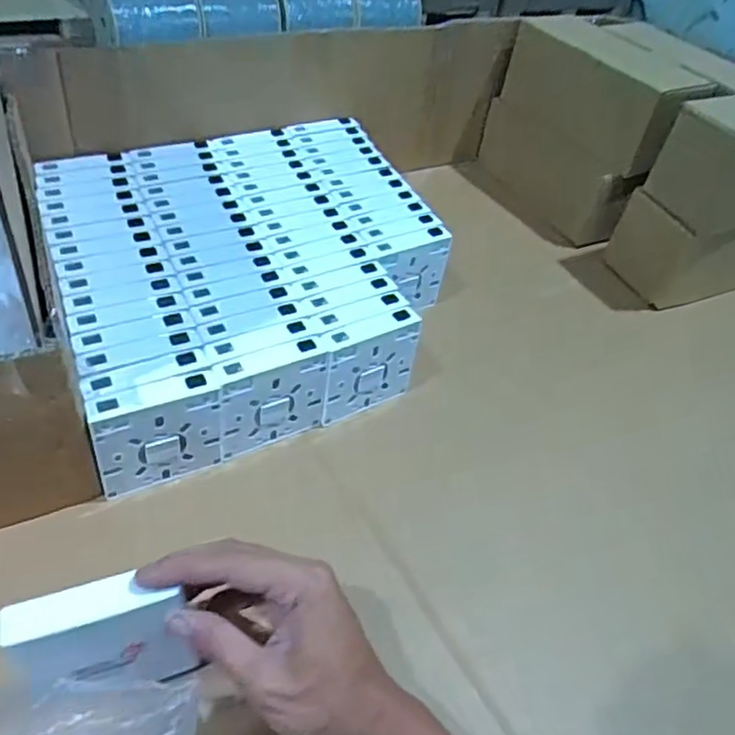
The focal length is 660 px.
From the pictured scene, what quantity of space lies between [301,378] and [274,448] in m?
0.071

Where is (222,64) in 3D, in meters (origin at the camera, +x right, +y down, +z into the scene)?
(-0.144, -0.300, 0.652)

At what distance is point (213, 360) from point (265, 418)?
0.220 feet

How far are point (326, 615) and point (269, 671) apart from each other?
3.8 cm

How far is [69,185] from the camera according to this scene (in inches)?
23.04

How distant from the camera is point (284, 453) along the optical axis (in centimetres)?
53.0

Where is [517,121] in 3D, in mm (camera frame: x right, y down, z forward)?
(187, -305, 817)

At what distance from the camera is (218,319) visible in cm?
49.6

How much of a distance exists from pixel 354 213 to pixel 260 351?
8.18 inches

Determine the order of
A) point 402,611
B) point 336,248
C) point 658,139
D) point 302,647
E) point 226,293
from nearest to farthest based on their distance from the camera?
point 302,647 < point 402,611 < point 226,293 < point 336,248 < point 658,139

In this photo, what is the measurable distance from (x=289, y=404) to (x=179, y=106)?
1.118 feet

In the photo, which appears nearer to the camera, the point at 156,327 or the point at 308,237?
the point at 156,327

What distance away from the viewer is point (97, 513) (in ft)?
1.528

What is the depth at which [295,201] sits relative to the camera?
621mm

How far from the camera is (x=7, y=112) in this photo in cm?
52.9

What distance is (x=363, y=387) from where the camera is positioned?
54.4 centimetres

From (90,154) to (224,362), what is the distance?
11.71 inches

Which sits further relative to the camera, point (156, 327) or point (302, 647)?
point (156, 327)

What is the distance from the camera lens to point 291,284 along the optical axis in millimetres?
538

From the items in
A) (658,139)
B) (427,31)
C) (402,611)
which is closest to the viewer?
(402,611)

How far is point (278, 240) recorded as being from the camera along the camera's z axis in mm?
577

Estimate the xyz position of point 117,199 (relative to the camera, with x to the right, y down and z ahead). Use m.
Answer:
(-0.221, -0.148, 0.581)

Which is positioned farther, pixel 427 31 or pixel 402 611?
pixel 427 31
